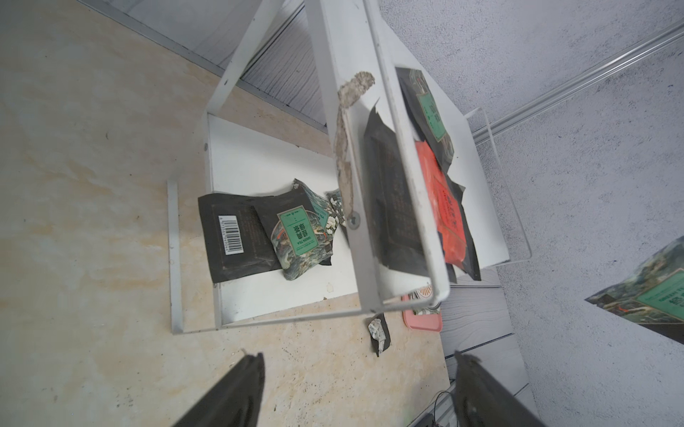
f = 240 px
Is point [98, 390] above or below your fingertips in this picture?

Below.

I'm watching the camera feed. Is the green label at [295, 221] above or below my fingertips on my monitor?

Above.

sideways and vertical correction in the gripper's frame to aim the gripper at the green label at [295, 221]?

Left: 2.4 in, down: 1.2 in.

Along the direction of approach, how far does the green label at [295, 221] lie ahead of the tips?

About 7.2 in.

